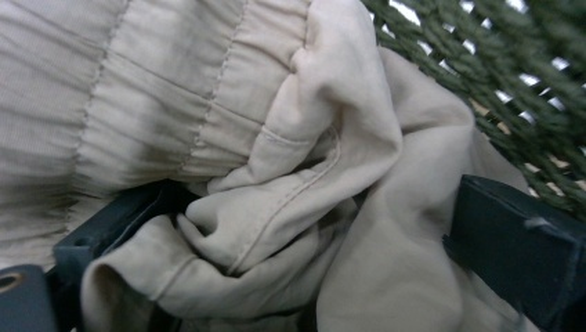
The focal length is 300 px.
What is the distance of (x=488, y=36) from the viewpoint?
0.268 ft

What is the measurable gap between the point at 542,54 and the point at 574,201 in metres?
0.055

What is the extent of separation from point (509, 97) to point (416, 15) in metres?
0.038

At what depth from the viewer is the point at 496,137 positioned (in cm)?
9.0

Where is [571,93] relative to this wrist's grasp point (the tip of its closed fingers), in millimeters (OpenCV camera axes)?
(59, -25, -40)

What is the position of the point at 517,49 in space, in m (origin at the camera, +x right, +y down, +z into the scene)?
(0.059, -0.031, 0.078)

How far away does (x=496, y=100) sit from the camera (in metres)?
0.085

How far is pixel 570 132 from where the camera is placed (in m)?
0.081

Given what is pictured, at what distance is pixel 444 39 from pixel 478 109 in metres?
0.027

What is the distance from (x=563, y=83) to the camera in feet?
0.240

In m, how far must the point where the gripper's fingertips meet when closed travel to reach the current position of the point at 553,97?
0.073

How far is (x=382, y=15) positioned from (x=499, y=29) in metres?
0.039

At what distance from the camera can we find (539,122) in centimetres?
8.5

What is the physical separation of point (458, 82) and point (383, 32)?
3.6 cm

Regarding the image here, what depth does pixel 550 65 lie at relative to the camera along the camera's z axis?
74 mm

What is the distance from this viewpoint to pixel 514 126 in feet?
0.306

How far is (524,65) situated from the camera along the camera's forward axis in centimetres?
7.8

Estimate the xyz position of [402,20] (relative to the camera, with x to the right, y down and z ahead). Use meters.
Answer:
(0.036, -0.047, 0.097)

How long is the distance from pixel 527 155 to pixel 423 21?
0.185 ft

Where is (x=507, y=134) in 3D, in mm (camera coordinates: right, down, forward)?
(67, -10, 93)
